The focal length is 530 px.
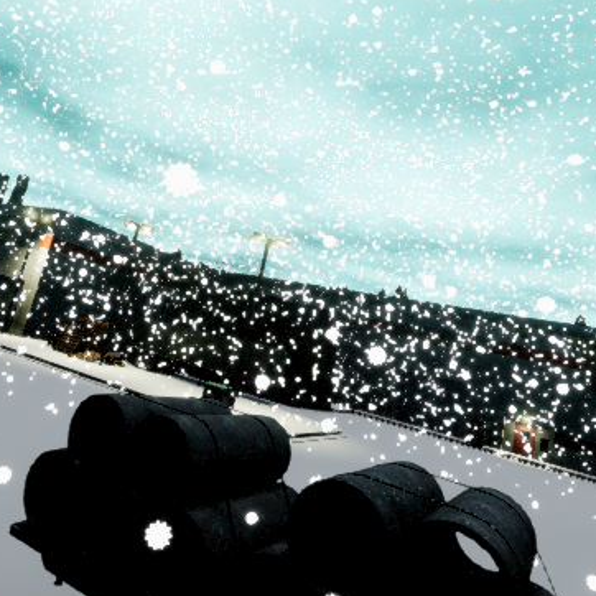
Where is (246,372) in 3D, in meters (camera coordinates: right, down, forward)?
(-3.85, 5.02, 37.70)

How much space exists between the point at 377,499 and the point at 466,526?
70cm

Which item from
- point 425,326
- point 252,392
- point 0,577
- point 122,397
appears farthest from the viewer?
point 425,326

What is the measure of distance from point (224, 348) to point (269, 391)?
513 centimetres

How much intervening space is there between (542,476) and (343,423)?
503 inches

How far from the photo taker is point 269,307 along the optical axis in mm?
45190

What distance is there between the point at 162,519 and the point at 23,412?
49.0 ft

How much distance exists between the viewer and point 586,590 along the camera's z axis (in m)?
15.5

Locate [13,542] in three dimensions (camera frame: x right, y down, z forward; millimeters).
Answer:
(-4786, 4028, 8972)

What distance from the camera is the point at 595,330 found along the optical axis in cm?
4524

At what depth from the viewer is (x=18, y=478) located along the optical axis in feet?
38.9

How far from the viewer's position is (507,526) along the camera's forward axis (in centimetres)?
505

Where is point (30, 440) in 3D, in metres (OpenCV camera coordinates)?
(-7.68, 4.00, 14.94)

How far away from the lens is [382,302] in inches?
2068

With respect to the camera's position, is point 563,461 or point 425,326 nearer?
point 563,461

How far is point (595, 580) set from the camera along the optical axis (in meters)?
5.16

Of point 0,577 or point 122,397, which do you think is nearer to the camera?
point 122,397

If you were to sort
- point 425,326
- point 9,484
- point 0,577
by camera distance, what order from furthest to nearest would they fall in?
point 425,326 > point 9,484 > point 0,577

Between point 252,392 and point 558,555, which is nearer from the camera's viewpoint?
point 558,555

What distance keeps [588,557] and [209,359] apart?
27.7 metres

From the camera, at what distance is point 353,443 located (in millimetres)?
30870

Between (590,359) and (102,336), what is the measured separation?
37.7m

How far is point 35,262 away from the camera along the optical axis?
42576mm
